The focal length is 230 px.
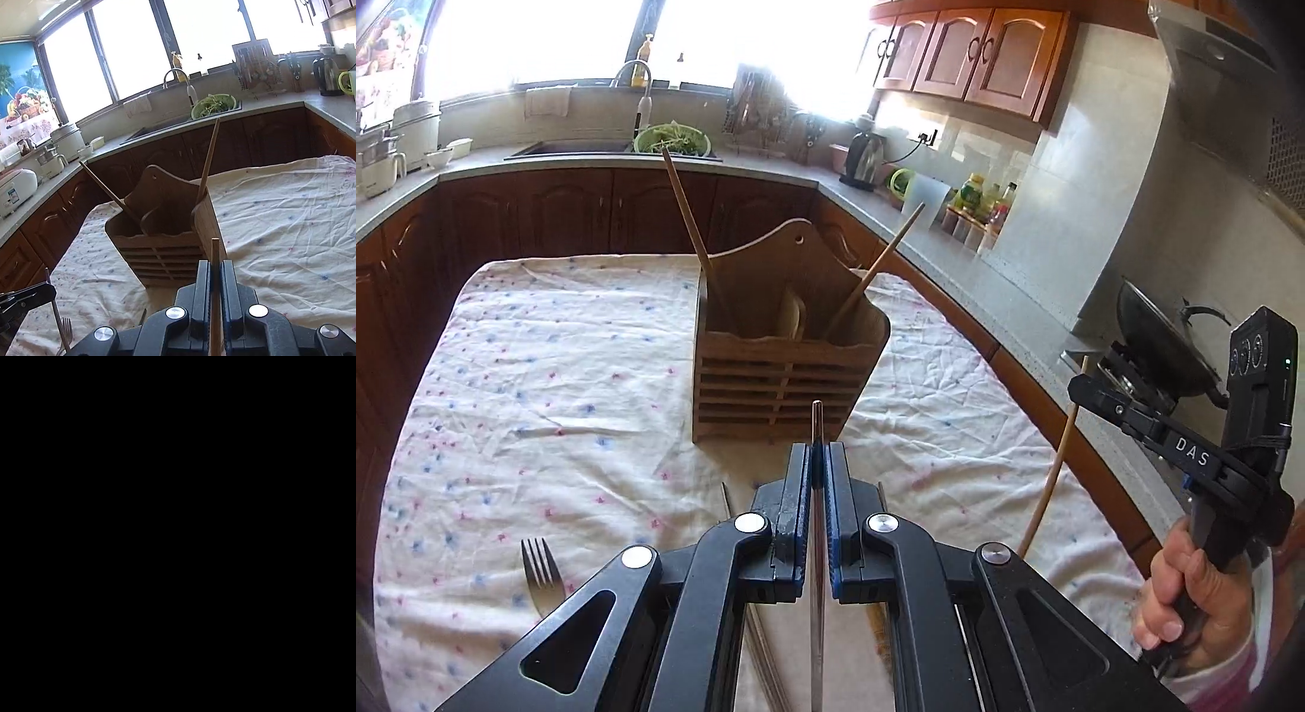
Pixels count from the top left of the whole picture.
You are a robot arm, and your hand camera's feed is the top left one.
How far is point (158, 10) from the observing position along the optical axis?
164.7 cm

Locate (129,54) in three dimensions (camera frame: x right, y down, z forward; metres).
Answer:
(-0.478, -1.137, 1.898)

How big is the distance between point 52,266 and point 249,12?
88.39 inches

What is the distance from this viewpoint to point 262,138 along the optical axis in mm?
1219

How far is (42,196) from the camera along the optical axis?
3.784 ft

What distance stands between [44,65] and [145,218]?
2.588 meters

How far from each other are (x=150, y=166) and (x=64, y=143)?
1680 millimetres

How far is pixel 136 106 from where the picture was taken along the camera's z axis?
6.116ft

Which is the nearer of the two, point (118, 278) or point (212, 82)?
point (118, 278)

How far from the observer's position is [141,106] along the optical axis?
185.6 cm

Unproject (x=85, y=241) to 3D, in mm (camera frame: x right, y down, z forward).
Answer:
(-264, 167, 599)

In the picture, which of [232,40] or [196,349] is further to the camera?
[232,40]

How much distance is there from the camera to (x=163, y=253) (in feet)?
0.999

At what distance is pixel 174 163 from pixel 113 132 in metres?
0.893

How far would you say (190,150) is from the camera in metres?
1.357

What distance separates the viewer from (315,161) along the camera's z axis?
509 mm

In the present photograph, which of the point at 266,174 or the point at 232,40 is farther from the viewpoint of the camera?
the point at 232,40
